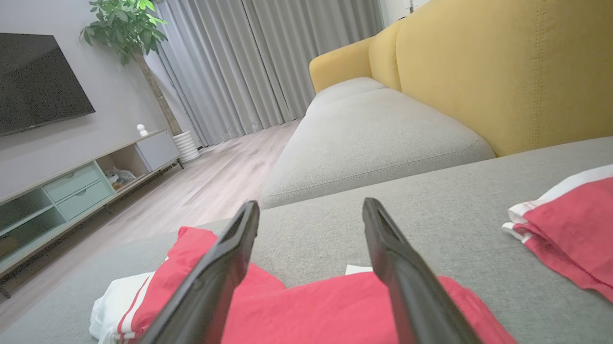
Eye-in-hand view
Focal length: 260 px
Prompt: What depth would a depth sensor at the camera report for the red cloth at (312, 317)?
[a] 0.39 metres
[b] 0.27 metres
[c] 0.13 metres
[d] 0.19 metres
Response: [d] 0.19 metres

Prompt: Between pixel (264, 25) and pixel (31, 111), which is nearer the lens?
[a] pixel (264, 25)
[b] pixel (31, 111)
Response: [b] pixel (31, 111)

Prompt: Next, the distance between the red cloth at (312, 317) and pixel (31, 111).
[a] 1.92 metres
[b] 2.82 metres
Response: [b] 2.82 metres

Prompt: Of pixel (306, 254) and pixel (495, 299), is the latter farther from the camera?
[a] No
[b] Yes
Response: [a] No

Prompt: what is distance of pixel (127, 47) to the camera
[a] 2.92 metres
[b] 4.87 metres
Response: [a] 2.92 metres

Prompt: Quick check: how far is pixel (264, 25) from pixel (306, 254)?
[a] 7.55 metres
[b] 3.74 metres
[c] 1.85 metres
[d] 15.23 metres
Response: [b] 3.74 metres

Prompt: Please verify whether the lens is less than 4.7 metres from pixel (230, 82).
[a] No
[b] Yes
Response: [b] Yes

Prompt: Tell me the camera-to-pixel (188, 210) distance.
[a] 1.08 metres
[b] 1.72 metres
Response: [b] 1.72 metres

